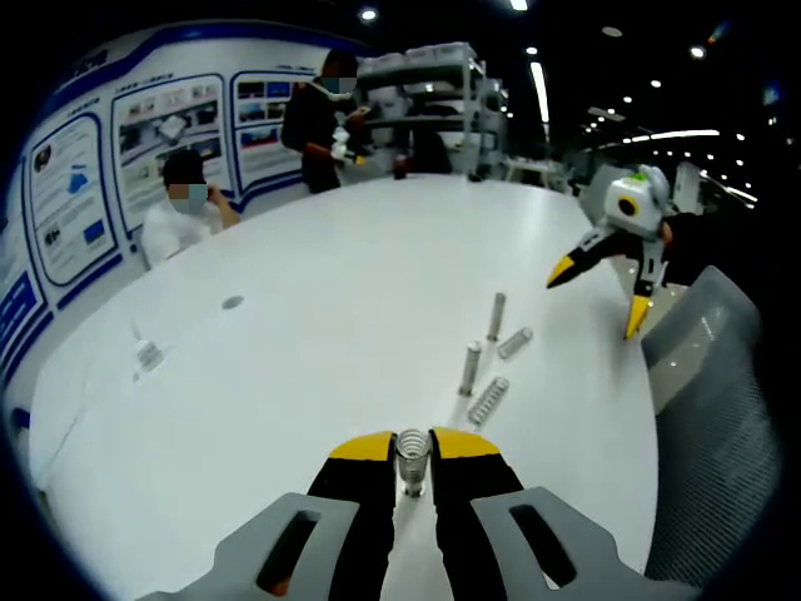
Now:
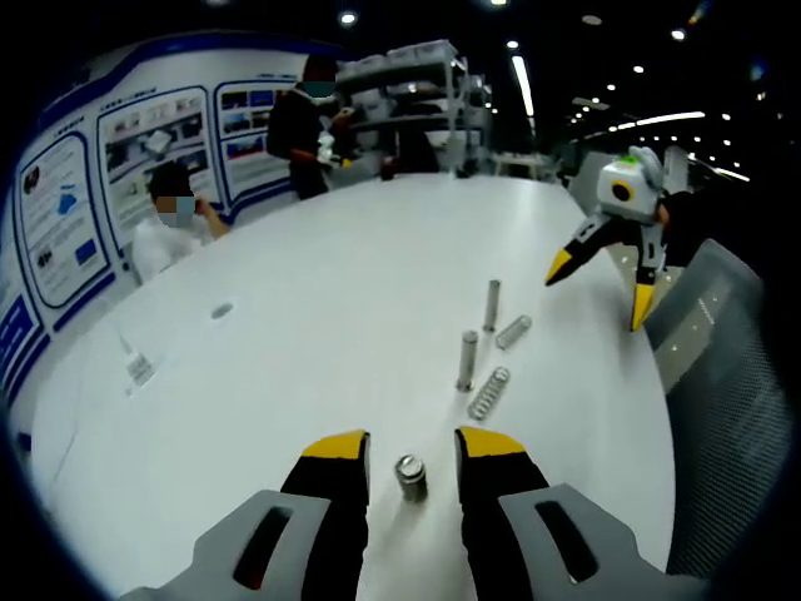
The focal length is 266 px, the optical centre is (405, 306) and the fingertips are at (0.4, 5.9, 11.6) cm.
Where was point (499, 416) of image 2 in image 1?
[495, 422]
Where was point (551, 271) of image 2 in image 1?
[553, 274]
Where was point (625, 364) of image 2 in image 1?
[617, 375]
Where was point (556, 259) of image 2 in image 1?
[559, 265]
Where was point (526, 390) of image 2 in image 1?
[523, 399]
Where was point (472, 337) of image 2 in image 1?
[476, 347]
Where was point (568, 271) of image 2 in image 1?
[570, 276]
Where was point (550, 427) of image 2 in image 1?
[541, 437]
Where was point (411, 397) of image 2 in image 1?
[415, 400]
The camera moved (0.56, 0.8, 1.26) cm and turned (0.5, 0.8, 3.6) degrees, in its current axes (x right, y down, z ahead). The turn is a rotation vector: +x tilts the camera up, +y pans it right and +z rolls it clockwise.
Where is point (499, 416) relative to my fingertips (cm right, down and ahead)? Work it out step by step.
Same point in image 1: (495, 422)
Lens distortion: too large to triangulate
Estimated depth: about 19.2 cm
Right of the camera: about 7.6 cm
Down from the camera: about 8.9 cm
Offset = (right, down, depth) - fingertips = (7.6, 8.9, 19.2) - (0.4, 5.9, 11.6) = (7.2, 3.0, 7.6) cm
Would closing now pinch that exact spot? no
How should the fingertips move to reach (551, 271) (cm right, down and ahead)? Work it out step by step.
Same point in image 1: (553, 274)
Lens distortion: too large to triangulate
Estimated depth: about 27.5 cm
Right of the camera: about 17.0 cm
Down from the camera: about -4.2 cm
Offset = (right, down, depth) - fingertips = (17.0, -4.2, 27.5) - (0.4, 5.9, 11.6) = (16.6, -10.1, 15.9) cm
Would closing now pinch that exact spot? no
